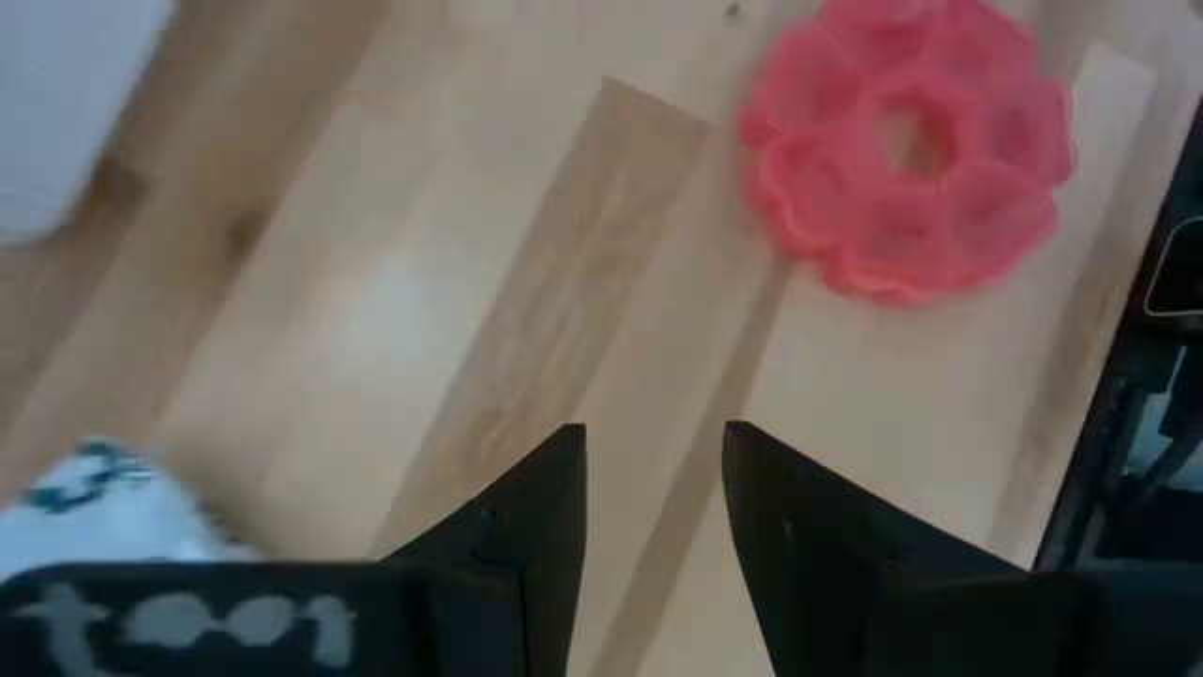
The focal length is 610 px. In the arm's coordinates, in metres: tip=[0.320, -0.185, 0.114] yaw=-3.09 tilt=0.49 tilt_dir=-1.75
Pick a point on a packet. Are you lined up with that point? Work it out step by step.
Packet: at (85, 493)
Where the gripper would land: (594, 436)
Gap right in the picture ≈ -0.155 m
Gap up in the picture ≈ -0.015 m
Picture right, in the arm's axes = (cos(yaw), sin(yaw)) = (cos(-3.09), sin(-3.09)) = (-0.999, -0.052)
Picture up, in the arm's axes = (-sin(yaw), cos(yaw)) = (0.052, -0.999)
Move = gap right × picture right + gap up × picture up = -0.155 × (-0.999, -0.052) + (-0.015) × (0.052, -0.999) = (0.154, 0.023) m
New position = tip + move = (0.320, -0.185) + (0.154, 0.023) = (0.474, -0.162) m
Length of the move = √(0.154² + 0.023²) = 0.156 m
Lined up (within 0.02 m)? 0.156 ≥ 0.02, so no
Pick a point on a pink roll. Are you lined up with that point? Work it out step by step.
Pink roll: at (912, 151)
Where the gripper would land: (594, 436)
Gap right in the picture ≈ 0.129 m
Gap up in the picture ≈ 0.114 m
Picture right, in the arm's axes = (cos(yaw), sin(yaw)) = (cos(-3.09), sin(-3.09)) = (-0.999, -0.052)
Picture up, in the arm's axes = (-sin(yaw), cos(yaw)) = (0.052, -0.999)
Move = gap right × picture right + gap up × picture up = 0.129 × (-0.999, -0.052) + 0.114 × (0.052, -0.999) = (-0.123, -0.121) m
New position = tip + move = (0.320, -0.185) + (-0.123, -0.121) = (0.197, -0.306) m
Length of the move = √((-0.123)² + (-0.121)²) = 0.173 m
Lined up (within 0.02 m)? 0.173 ≥ 0.02, so no
